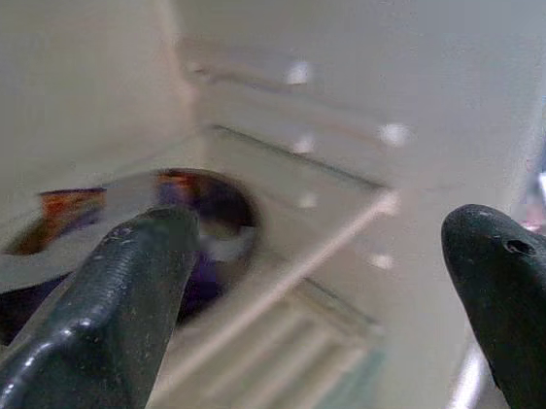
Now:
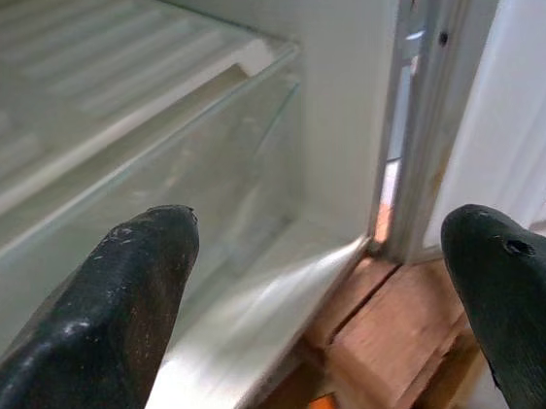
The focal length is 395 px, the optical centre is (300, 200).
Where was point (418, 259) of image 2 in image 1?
out of view
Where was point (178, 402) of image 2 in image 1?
out of view
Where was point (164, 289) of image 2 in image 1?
on the gripper
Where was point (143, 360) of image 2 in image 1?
on the gripper
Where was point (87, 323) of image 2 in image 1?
on the gripper
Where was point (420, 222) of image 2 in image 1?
out of view
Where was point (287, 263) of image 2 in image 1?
out of view
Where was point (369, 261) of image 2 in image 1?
out of view
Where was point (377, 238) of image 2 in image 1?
out of view
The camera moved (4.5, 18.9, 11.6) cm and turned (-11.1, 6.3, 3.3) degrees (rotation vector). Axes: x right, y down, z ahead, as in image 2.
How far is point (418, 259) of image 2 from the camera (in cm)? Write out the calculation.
Same point in image 1: out of view, so can't triangulate
Depth by eye ≈ 48.3 cm
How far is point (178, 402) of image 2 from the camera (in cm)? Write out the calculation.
Same point in image 1: out of view, so can't triangulate
Depth by eye ≈ 35.9 cm
